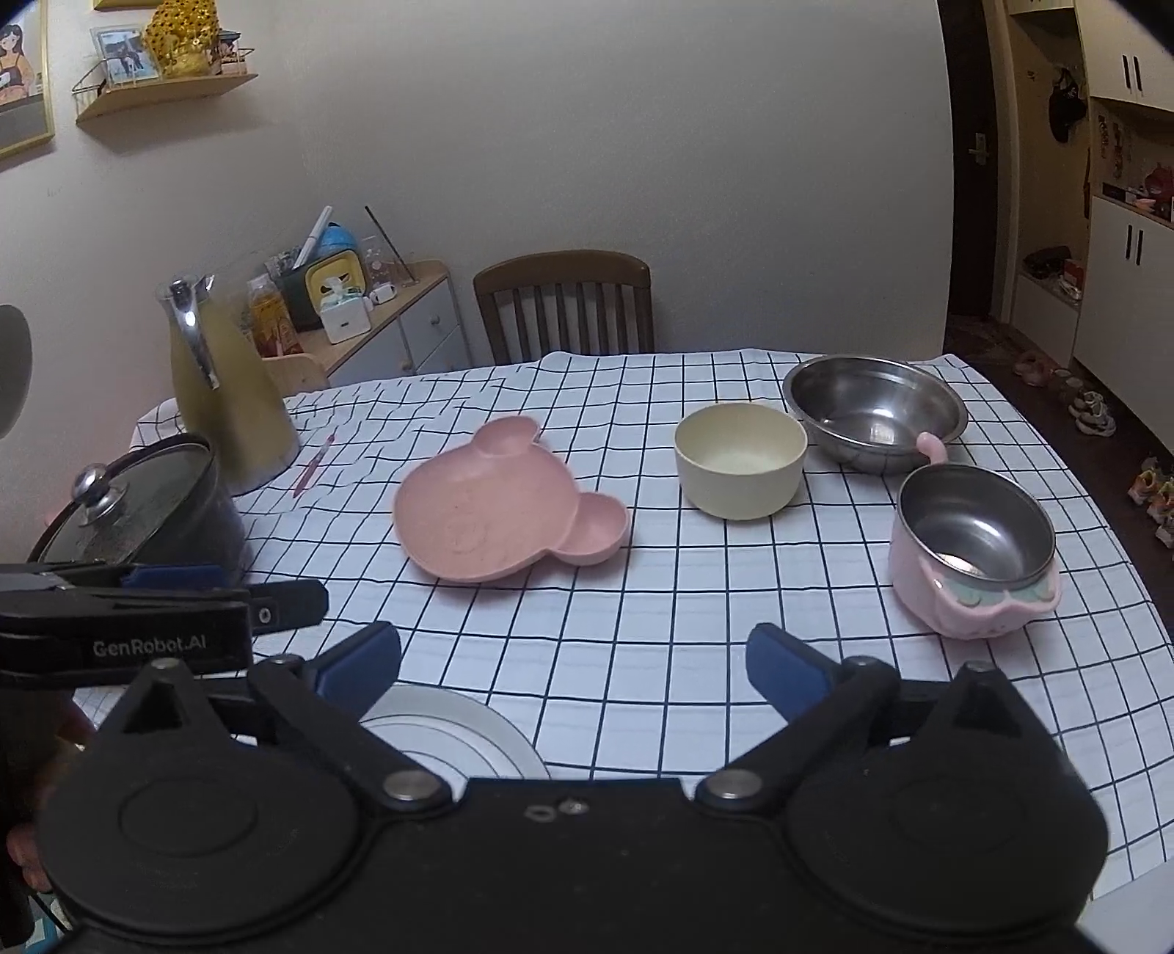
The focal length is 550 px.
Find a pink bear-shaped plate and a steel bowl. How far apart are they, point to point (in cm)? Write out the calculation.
Pink bear-shaped plate: pixel (486, 508), depth ≈ 50.1 cm
Steel bowl: pixel (862, 409), depth ≈ 51.6 cm
Offset across the image ≈ 39.8 cm
Depth offset = 51.6 - 50.1 = 1.5 cm
Total distance = √(offset across the image² + depth offset²) = √(39.8² + 1.5²) = 39.8 cm
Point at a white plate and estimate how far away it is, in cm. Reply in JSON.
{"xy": [450, 733], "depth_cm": 29.9}
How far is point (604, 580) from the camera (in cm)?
41.2
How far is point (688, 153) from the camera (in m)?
1.029
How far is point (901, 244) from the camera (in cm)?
104.7
